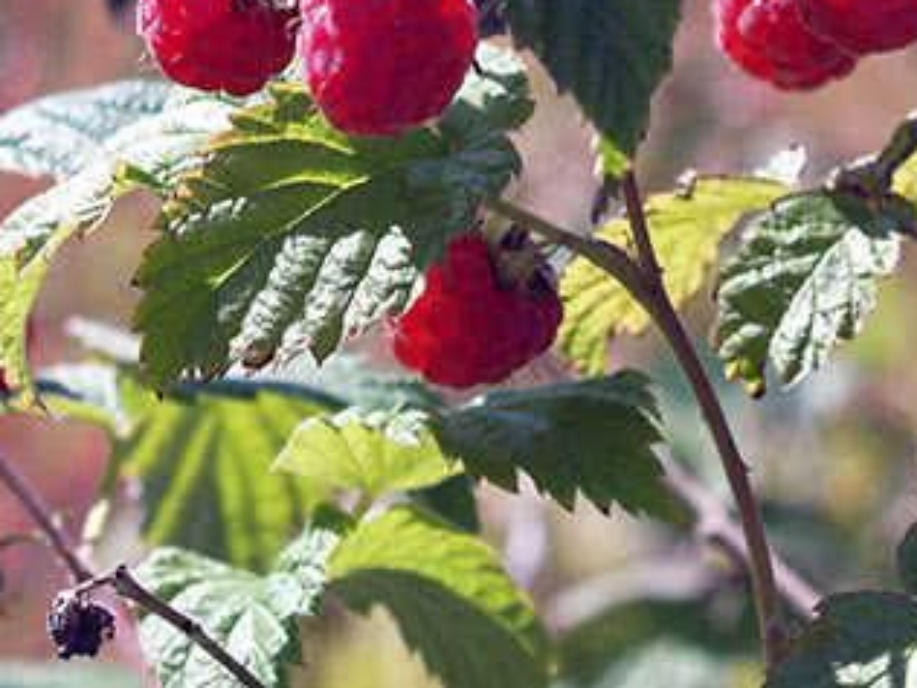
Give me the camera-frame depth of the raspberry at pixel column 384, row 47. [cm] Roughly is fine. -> Roughly 24 cm from the viewpoint.
